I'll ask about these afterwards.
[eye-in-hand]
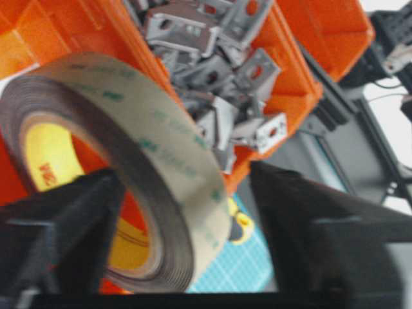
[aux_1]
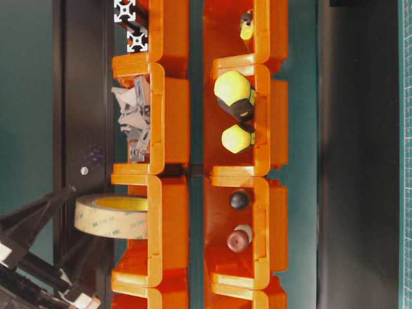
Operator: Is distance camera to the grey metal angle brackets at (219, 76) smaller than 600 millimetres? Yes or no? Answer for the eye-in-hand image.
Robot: Yes.
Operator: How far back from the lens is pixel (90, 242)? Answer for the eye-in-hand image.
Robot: 133 millimetres.
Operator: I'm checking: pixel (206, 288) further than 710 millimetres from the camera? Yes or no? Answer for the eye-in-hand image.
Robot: No.
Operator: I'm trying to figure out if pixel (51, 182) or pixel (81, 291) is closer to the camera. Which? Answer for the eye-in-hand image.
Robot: Pixel (81, 291).
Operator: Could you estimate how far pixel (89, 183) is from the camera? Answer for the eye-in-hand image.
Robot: 128 millimetres.
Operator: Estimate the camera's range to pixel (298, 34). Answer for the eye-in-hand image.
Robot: 367 millimetres.
